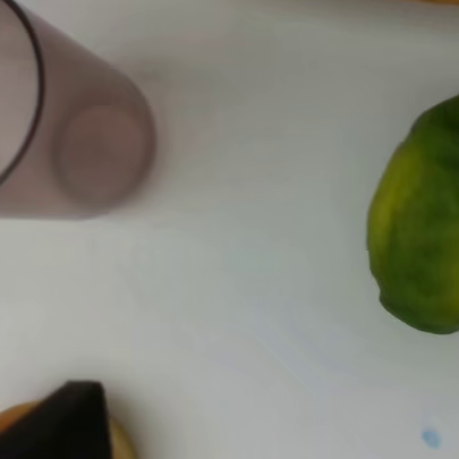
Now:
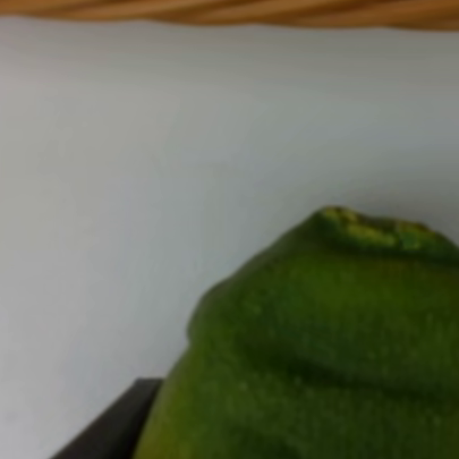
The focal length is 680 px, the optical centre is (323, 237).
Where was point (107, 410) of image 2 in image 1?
on the gripper
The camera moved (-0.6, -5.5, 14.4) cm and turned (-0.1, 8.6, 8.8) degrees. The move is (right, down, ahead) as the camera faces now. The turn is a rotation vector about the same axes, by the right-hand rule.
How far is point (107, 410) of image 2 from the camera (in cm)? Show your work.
In image 1: it moves with the camera, so can't triangulate
Estimated depth ≈ 10.7 cm
